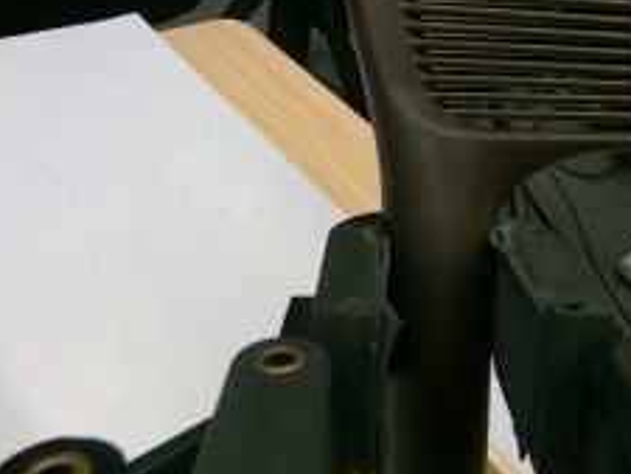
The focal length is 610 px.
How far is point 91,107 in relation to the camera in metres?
0.415

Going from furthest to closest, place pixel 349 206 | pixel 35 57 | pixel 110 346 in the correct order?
pixel 35 57 → pixel 349 206 → pixel 110 346

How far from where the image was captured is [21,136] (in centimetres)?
38.8

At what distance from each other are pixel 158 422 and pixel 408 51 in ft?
0.775

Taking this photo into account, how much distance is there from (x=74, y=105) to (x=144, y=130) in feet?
0.163

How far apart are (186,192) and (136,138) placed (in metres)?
0.058

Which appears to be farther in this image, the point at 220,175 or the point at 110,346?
the point at 220,175

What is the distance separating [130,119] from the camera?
1.359 ft

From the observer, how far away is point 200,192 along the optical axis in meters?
0.378

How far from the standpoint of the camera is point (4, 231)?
33.8cm

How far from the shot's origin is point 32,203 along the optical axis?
1.162 feet

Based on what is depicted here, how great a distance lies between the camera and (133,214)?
35.8 centimetres

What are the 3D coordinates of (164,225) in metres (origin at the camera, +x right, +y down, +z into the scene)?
(-0.084, -0.006, 0.355)

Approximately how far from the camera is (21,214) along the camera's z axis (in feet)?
1.138

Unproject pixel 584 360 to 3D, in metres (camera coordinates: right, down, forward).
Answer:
(0.032, 0.015, 0.069)

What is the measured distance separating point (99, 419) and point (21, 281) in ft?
0.290

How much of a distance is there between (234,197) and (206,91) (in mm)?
111

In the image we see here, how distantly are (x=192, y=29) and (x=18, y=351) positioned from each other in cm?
33.1

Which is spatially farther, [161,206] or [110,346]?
[161,206]

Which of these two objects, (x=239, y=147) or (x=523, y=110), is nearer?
(x=523, y=110)

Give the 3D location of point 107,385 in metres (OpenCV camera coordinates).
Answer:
(-0.092, 0.067, 0.286)

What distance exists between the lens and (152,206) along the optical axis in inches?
14.34

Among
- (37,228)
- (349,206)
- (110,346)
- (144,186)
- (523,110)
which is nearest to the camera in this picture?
(523,110)
